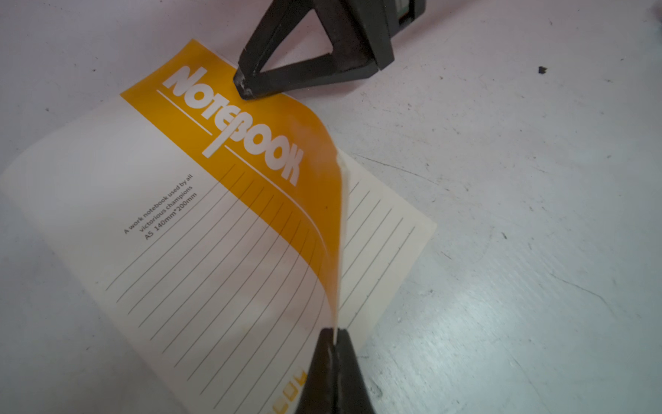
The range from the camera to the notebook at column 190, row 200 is 142 mm.
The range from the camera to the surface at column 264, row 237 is 137 mm.
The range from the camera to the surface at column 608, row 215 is 148 mm.
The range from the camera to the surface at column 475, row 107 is 167 mm.
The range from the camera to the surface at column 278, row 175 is 147 mm.
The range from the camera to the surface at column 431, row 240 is 140 mm.
